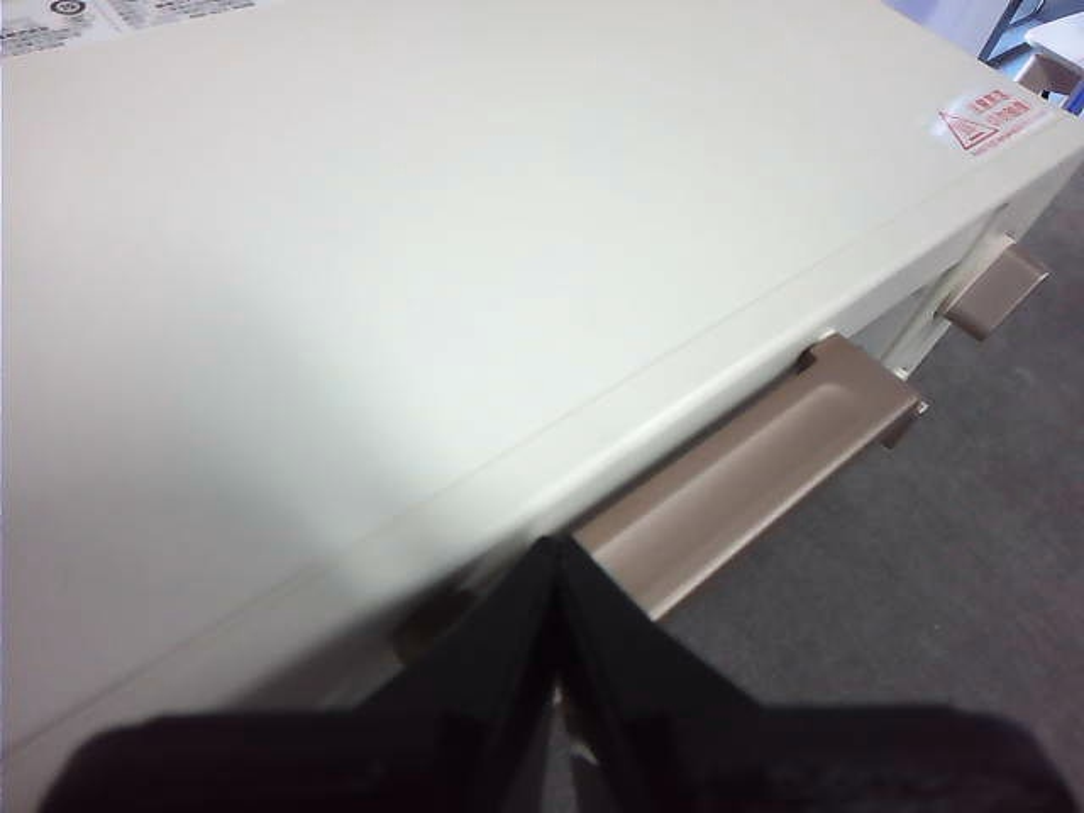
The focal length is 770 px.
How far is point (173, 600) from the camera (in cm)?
11.6
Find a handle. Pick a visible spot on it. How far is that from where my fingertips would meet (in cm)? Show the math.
Where the fingertips would meet: pixel (560, 592), depth ~ 12.3 cm
Handle: pixel (671, 529), depth ~ 15.5 cm
Forward = object depth - fingertip depth = 15.5 - 12.3 = 3.2 cm
Right of the fingertips ~ 2.3 cm
Down from the fingertips ~ -0.5 cm
Total distance = sqrt(forward**2 + right**2 + down**2) = sqrt(3.2**2 + 2.3**2 + (-0.5)**2) = 4.0 cm
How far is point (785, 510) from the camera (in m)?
0.16
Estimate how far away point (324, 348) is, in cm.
15.0
